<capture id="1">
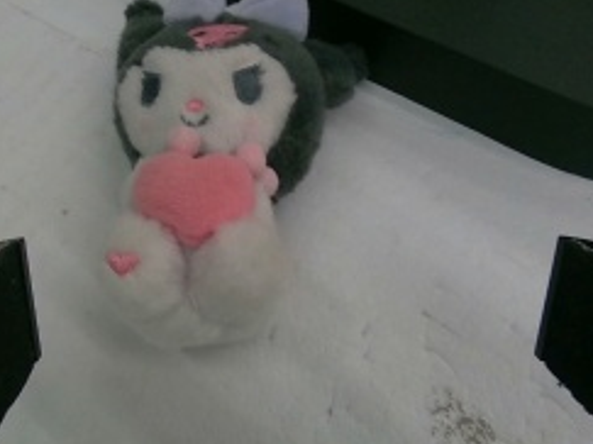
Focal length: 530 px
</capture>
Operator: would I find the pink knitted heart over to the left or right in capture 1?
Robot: Left
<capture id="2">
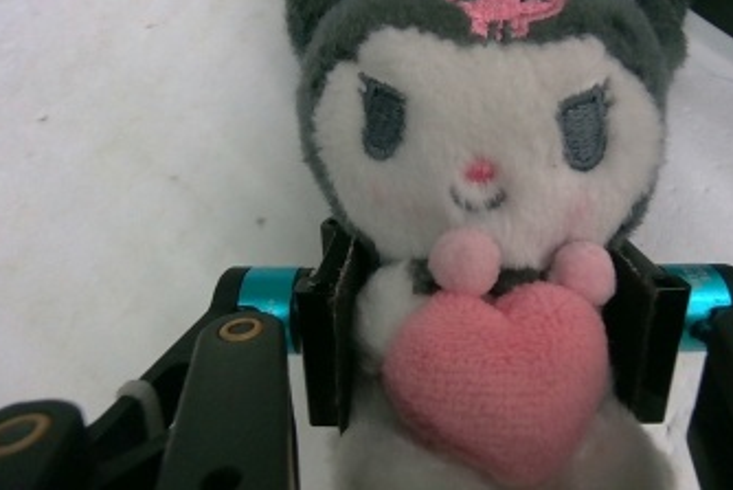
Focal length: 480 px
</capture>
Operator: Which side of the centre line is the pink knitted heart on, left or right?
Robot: Right
